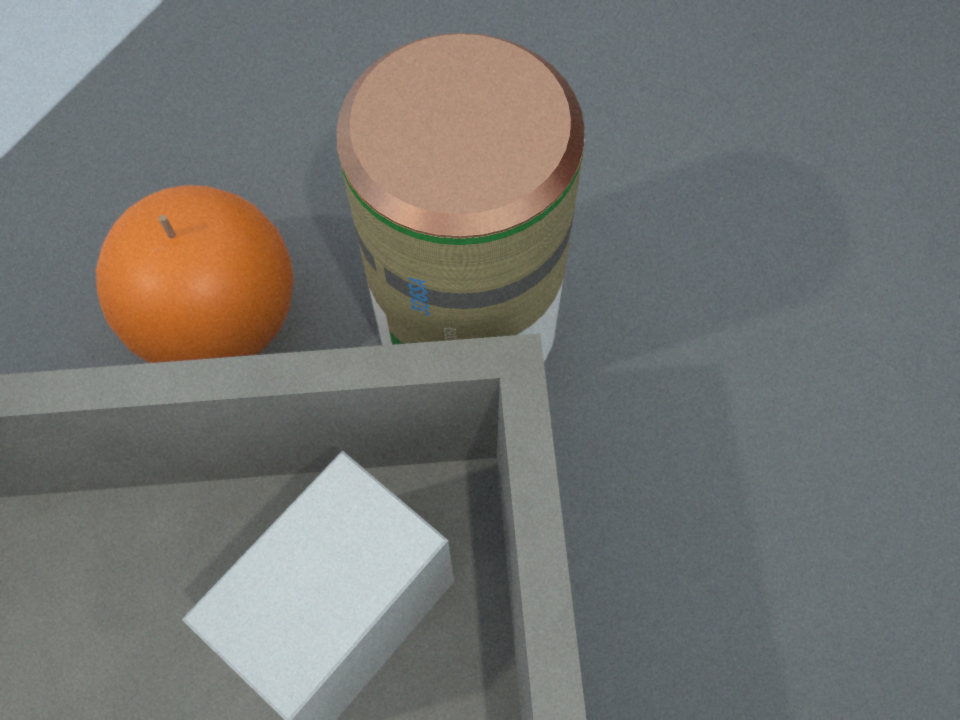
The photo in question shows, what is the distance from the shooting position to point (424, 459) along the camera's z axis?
336 mm

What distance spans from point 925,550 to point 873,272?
10.8 centimetres

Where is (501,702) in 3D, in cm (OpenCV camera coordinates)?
(0.7, 10.9, 30.8)

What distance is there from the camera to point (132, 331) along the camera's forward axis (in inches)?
12.44

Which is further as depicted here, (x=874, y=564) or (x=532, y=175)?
(x=874, y=564)

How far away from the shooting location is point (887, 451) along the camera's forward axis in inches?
13.55

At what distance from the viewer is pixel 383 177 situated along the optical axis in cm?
24.7

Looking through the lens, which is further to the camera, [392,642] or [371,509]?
[392,642]

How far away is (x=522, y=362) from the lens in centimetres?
27.7

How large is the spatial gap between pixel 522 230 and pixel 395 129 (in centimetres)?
4.3

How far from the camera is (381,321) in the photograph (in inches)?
12.74

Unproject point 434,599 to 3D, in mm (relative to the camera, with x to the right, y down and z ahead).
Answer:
(-15, 77, 313)

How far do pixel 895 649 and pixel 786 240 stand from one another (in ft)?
0.51

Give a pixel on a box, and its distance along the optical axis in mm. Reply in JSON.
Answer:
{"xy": [325, 594], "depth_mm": 263}

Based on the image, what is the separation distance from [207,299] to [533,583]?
140mm

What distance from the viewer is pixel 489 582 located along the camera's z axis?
1.060 feet

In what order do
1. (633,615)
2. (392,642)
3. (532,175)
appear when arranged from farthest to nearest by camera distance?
(633,615) → (392,642) → (532,175)

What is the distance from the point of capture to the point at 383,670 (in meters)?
0.31
